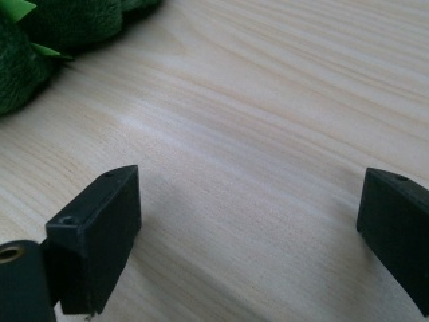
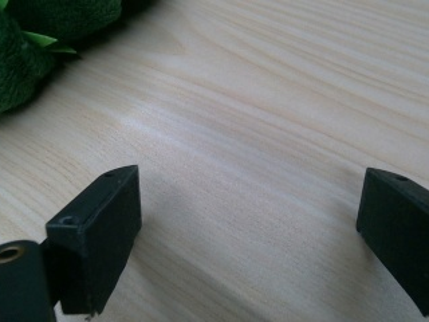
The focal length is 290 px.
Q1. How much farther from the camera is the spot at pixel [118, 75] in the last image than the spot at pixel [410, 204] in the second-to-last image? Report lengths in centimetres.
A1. 7 cm.

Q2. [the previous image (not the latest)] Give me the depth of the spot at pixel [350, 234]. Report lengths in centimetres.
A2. 10 cm.

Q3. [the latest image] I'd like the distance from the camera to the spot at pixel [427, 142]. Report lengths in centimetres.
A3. 12 cm.

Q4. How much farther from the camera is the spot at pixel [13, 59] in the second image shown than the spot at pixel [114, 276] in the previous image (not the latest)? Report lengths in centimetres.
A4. 4 cm.

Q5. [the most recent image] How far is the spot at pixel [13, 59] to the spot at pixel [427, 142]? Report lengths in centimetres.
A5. 17 cm.

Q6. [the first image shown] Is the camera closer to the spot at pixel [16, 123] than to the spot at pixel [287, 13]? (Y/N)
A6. Y.

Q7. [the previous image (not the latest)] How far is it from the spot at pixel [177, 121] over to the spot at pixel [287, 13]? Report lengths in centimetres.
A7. 9 cm.

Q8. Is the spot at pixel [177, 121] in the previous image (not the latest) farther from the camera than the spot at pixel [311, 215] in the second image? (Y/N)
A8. Y.

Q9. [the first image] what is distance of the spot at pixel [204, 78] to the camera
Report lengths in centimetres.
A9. 14 cm.

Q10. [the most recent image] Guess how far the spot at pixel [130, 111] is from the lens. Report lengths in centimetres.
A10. 13 cm.

